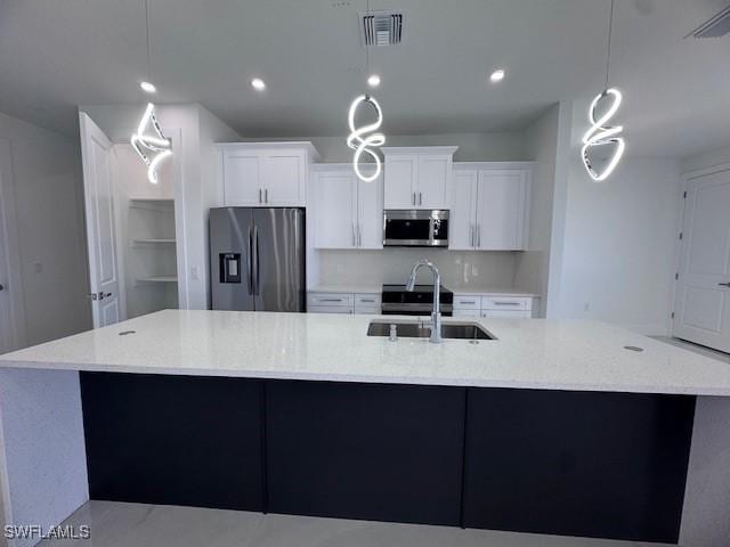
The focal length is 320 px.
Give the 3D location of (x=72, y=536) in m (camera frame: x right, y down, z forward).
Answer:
(-1.35, 1.22, 1.46)

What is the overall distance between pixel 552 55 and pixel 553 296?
2083 millimetres

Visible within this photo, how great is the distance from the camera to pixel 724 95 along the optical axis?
2.81 metres

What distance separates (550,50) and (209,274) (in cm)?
354

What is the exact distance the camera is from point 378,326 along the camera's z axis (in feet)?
6.49

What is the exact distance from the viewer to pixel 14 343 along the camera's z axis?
11.5 feet

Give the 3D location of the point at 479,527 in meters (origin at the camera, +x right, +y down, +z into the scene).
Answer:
(0.54, 1.20, 1.50)

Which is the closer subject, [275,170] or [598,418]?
[598,418]

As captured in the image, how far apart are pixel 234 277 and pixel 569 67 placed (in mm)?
3483

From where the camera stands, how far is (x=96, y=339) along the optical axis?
62.0 inches

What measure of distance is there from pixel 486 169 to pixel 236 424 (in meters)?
3.45

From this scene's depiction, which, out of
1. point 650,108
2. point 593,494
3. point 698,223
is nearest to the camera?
point 593,494

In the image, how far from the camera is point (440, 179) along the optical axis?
11.7ft

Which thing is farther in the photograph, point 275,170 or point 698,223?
point 698,223

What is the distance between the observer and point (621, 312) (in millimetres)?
4980

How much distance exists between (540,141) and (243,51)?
2982 millimetres

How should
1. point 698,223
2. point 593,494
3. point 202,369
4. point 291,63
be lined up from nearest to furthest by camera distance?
1. point 202,369
2. point 593,494
3. point 291,63
4. point 698,223

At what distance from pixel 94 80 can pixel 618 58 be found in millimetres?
4178

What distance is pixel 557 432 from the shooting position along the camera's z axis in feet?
4.71

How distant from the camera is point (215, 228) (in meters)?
3.28

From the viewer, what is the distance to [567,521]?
4.80ft

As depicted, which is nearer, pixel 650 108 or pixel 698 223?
pixel 650 108

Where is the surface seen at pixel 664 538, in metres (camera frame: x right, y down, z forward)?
(1.36, 1.21, 1.44)
